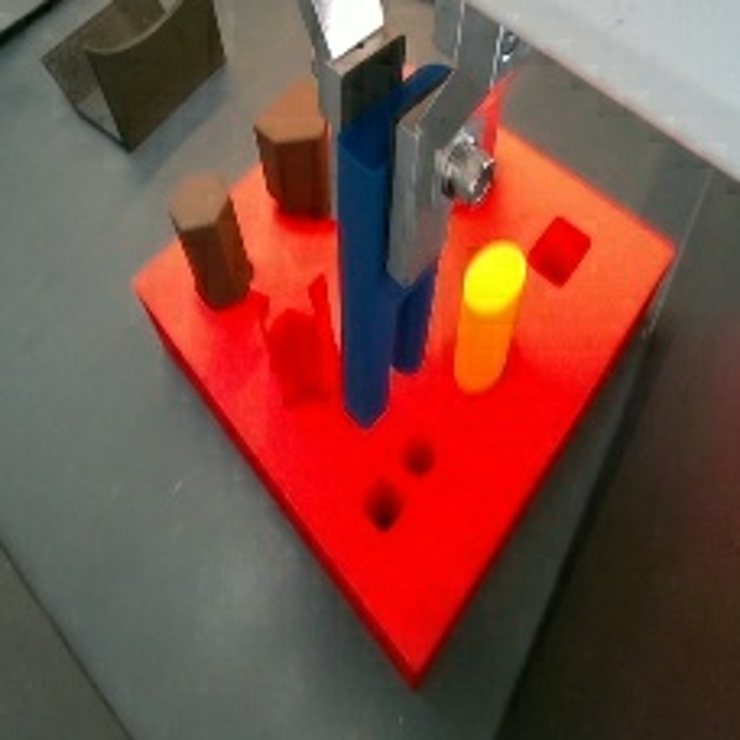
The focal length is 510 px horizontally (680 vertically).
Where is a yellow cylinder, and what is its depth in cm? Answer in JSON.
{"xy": [488, 316], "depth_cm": 22.1}
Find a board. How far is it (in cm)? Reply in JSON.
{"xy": [485, 543], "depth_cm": 22.6}
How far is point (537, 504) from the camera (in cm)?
28.1
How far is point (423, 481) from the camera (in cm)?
24.2
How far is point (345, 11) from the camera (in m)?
0.121
